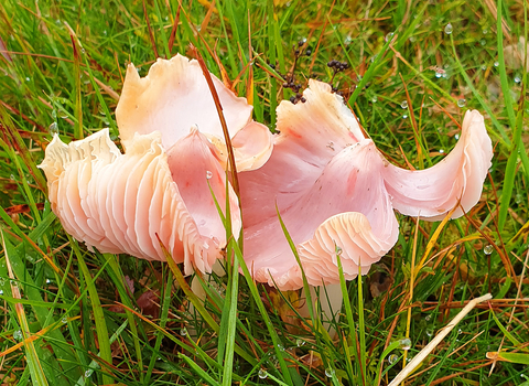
In this image, the depth of the mushroom stem at [324, 303] is roughly 18.7cm.
From the viewpoint of this photo, the mushroom cap at [343, 193] is 17.1cm away.
Point [431, 130] lies at roughly 24.4cm from the camera.
